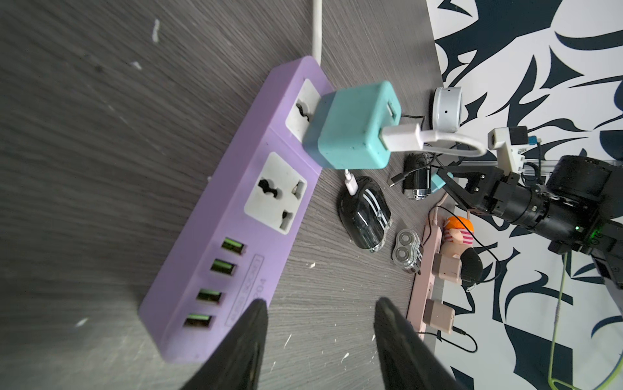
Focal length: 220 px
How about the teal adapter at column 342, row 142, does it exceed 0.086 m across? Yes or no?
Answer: No.
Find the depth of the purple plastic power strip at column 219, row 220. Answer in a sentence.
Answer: The range from the camera to the purple plastic power strip at column 219, row 220 is 0.10 m.
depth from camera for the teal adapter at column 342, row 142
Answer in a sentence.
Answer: The depth of the teal adapter at column 342, row 142 is 0.11 m.
